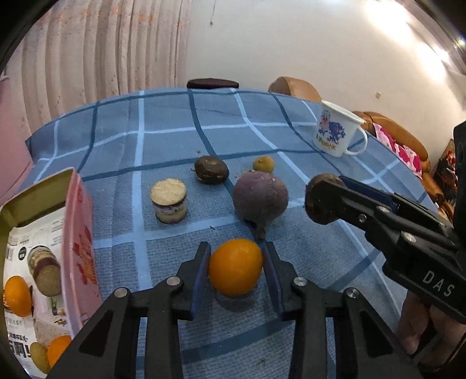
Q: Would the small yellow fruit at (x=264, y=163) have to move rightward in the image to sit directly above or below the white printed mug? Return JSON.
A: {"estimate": "yes"}
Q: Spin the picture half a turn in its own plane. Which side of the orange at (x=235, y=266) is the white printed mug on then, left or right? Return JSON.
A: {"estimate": "left"}
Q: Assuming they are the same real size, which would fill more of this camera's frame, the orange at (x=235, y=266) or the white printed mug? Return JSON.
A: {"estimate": "the orange"}
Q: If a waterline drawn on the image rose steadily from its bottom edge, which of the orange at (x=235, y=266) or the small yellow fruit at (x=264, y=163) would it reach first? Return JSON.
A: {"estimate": "the orange"}
